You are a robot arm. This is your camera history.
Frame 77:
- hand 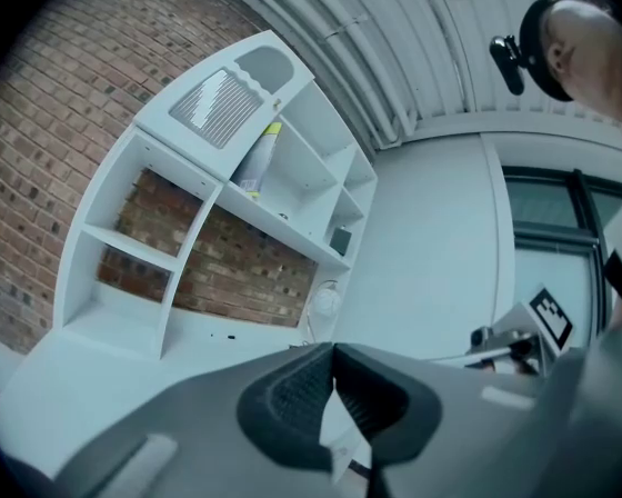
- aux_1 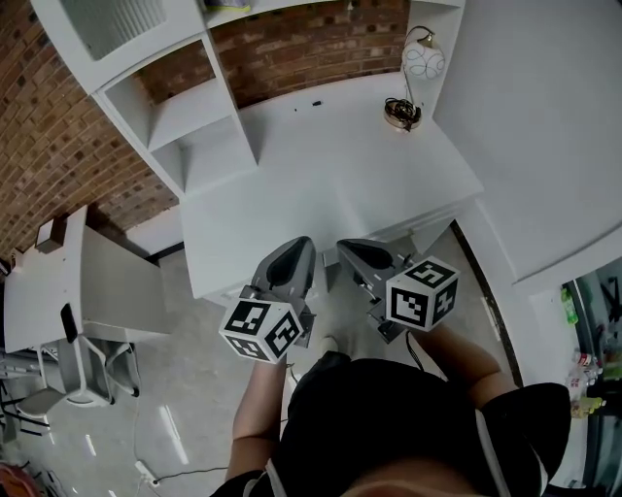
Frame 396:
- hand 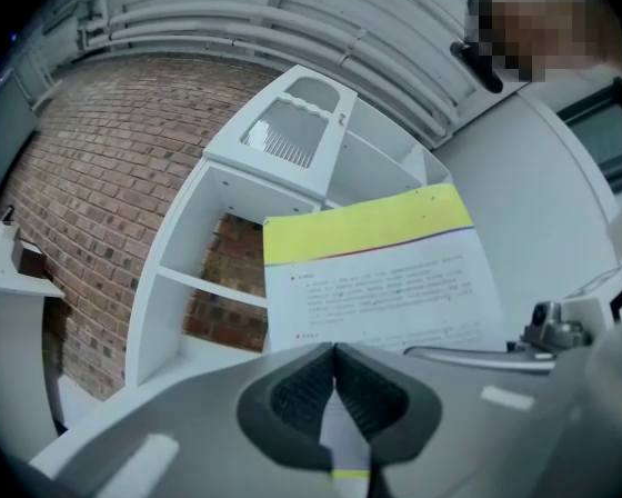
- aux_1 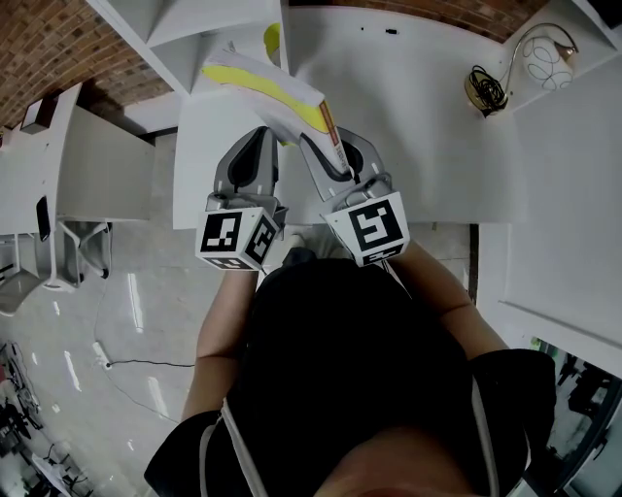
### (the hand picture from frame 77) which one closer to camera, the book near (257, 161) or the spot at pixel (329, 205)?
book near (257, 161)

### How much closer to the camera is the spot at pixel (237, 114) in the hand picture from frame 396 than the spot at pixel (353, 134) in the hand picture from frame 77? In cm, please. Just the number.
96.6

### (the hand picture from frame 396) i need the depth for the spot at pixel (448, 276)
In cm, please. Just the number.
9.9

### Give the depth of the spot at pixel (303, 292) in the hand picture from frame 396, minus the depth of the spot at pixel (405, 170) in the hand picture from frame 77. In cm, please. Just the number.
-115.0

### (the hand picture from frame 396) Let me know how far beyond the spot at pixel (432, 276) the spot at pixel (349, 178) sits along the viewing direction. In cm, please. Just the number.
59.7

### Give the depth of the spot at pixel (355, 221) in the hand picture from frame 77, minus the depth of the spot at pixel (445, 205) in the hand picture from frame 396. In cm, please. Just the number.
84.8

